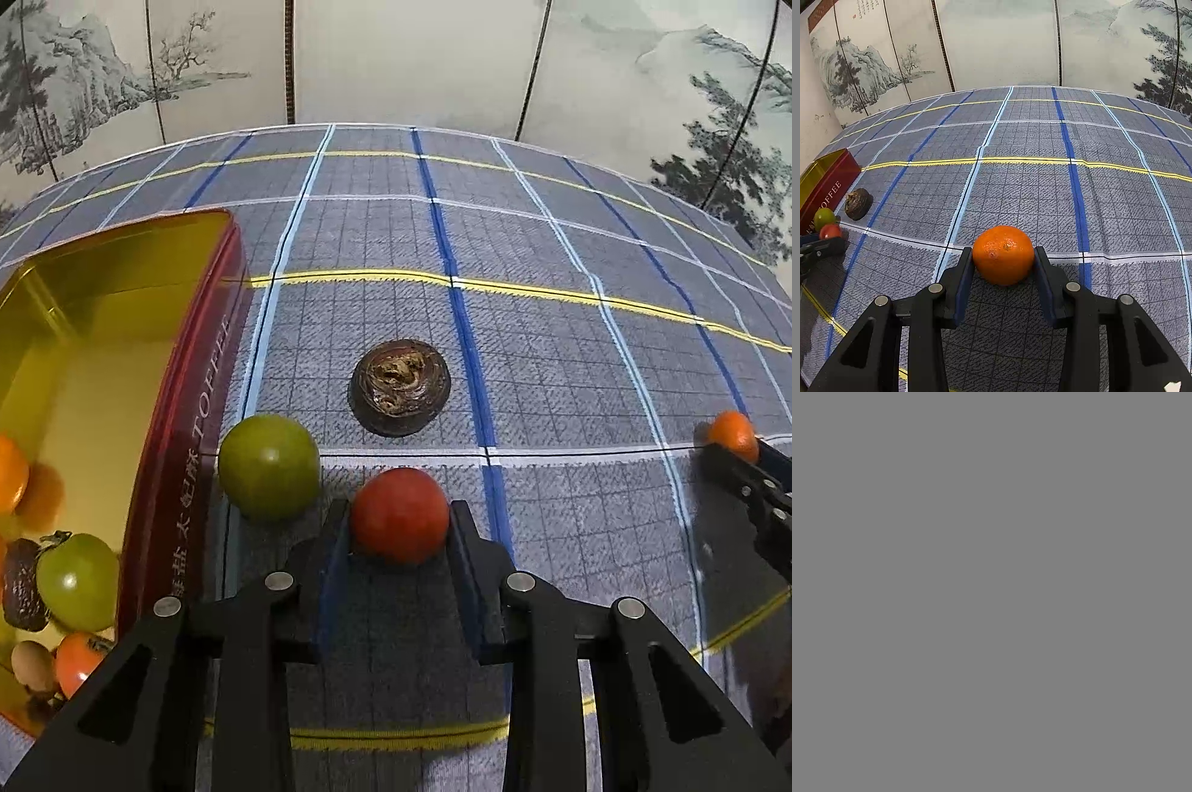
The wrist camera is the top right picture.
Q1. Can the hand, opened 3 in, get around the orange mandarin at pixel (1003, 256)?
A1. Yes

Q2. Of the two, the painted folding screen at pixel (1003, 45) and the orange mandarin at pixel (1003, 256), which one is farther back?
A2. Probably the painted folding screen.

